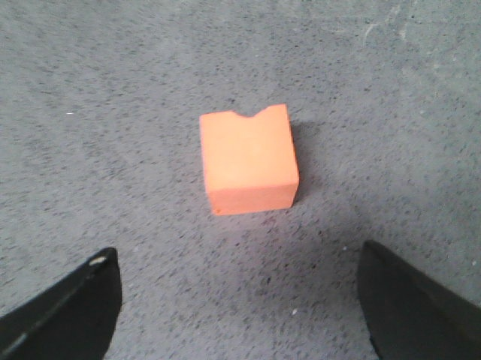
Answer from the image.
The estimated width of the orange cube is 60 mm.
